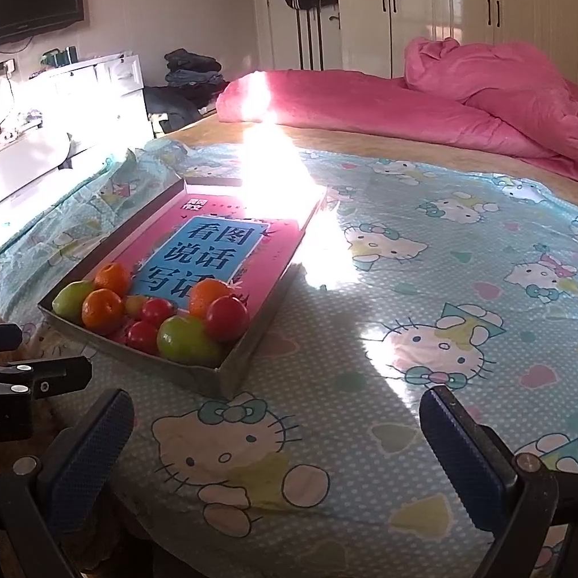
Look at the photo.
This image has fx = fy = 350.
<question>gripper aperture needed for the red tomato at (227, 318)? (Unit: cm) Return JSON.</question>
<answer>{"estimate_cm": 3.0}</answer>
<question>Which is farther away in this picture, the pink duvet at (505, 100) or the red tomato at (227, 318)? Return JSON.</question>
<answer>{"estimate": "pink duvet"}</answer>
